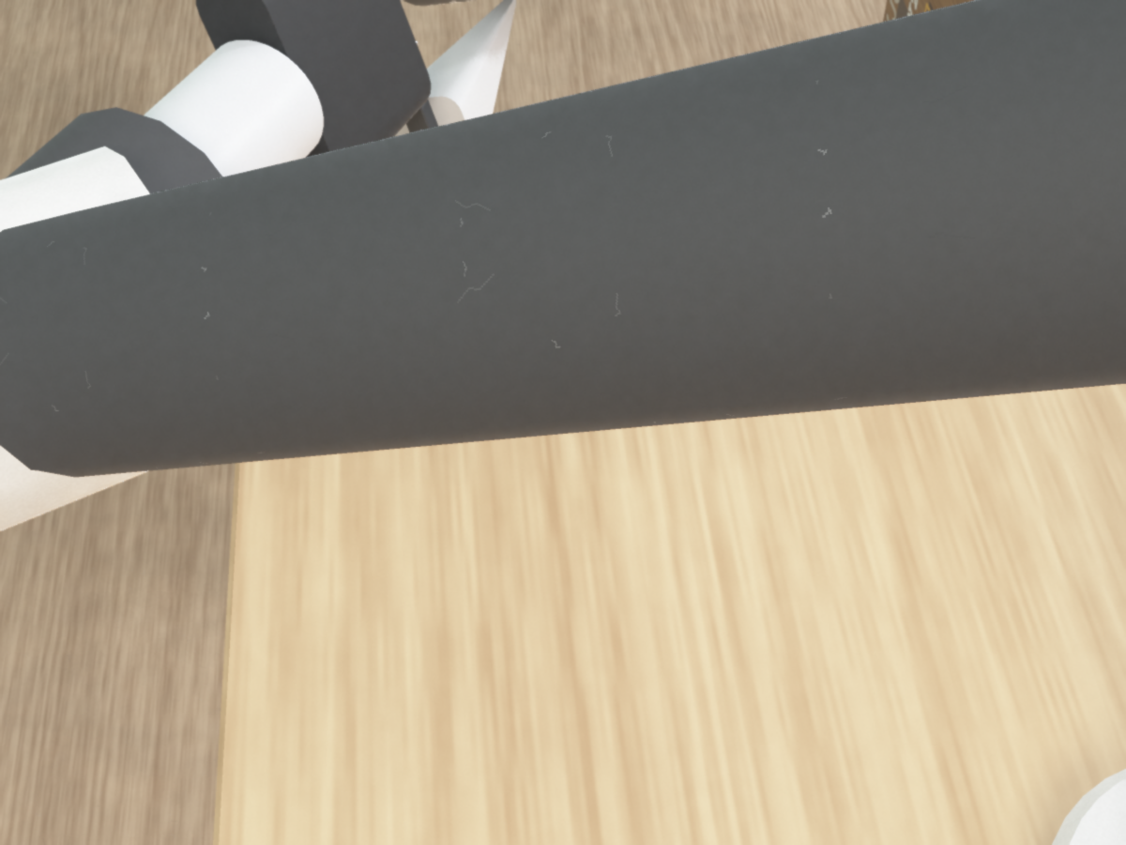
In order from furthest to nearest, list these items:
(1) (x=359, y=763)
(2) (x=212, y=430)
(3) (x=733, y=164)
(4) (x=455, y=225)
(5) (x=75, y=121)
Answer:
(1) (x=359, y=763) > (5) (x=75, y=121) > (2) (x=212, y=430) > (4) (x=455, y=225) > (3) (x=733, y=164)

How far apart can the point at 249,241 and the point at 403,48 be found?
235 millimetres

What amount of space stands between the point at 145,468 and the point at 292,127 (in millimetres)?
141

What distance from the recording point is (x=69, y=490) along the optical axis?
1.357 feet

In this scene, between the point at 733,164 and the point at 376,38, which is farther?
the point at 376,38

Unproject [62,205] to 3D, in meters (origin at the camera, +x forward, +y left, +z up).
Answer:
(0.403, 0.121, 0.052)

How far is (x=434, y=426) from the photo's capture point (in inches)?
12.70

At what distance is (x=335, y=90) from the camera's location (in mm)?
517

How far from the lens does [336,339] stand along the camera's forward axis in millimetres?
315

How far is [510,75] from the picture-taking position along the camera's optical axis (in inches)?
75.46

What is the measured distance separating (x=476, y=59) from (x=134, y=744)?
0.859 meters

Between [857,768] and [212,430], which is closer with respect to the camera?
[212,430]

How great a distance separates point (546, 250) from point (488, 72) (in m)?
0.326

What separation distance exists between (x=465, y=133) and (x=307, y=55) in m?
0.212

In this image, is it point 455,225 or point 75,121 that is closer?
point 455,225

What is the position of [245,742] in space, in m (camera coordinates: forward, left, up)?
(0.510, 0.097, -0.097)

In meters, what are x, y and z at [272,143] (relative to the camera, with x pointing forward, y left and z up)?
(0.482, 0.084, 0.080)

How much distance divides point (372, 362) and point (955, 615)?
11.67 inches

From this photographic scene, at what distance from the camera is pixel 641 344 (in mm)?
281

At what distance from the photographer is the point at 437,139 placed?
1.029 feet

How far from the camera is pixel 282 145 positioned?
0.486 meters

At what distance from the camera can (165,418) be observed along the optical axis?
0.353 meters

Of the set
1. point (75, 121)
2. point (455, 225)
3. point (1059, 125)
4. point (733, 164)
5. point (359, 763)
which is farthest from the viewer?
point (359, 763)
